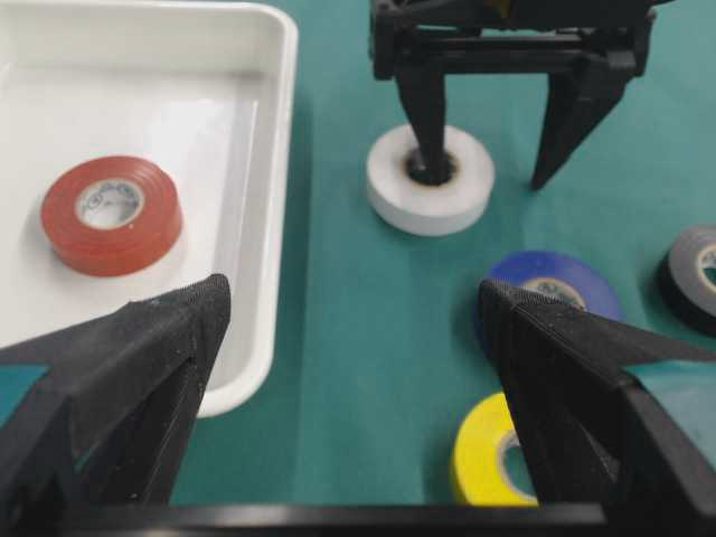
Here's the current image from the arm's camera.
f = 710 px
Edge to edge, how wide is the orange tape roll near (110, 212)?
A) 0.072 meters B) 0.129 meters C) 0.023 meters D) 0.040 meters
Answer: A)
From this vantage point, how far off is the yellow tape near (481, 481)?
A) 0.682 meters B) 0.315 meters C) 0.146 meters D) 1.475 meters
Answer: B)
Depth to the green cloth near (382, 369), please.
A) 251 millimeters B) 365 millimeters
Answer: B)
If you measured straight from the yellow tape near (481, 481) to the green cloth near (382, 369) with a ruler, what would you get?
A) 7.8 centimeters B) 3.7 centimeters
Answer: A)
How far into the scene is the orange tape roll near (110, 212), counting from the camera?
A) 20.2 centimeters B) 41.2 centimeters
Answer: B)
